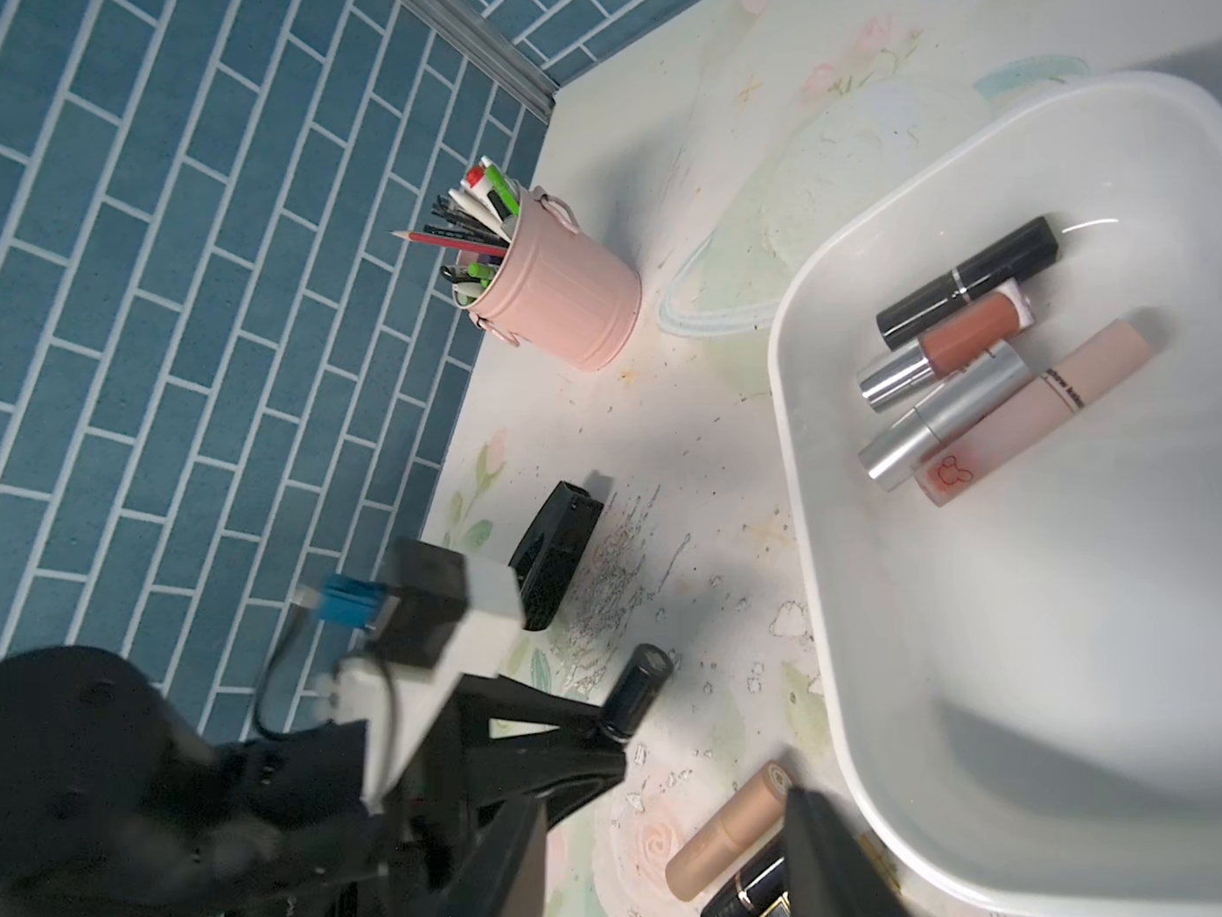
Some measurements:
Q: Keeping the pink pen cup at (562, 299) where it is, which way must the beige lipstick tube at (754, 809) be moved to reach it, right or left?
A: Left.
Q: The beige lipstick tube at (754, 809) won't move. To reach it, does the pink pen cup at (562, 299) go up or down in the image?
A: Down.
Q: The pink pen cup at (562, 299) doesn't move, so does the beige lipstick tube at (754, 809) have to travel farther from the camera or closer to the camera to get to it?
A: Farther.
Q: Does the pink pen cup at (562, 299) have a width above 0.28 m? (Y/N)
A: N.
